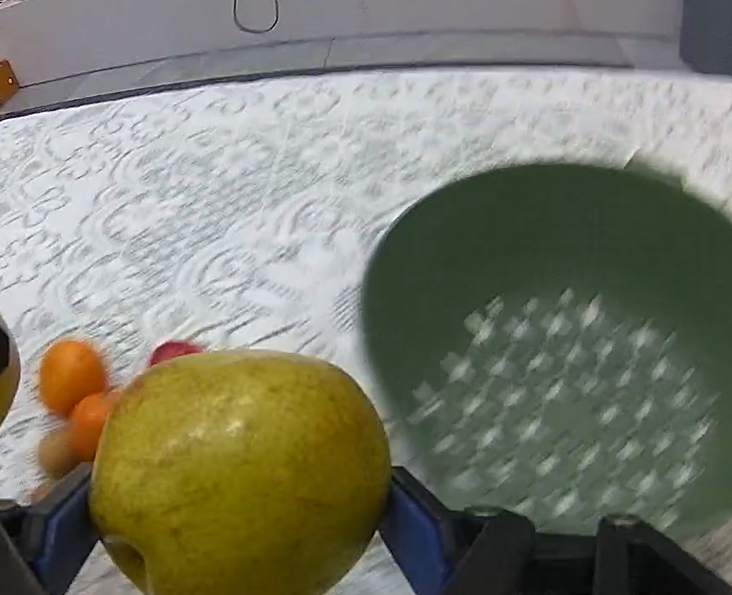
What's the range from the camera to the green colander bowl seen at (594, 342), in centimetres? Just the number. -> 33.2
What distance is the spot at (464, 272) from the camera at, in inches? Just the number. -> 12.7
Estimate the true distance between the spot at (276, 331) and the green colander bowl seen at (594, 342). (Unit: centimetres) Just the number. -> 17.9
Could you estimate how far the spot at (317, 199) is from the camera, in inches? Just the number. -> 17.7
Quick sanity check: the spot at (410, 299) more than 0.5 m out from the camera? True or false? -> False
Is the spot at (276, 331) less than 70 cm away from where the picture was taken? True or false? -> True
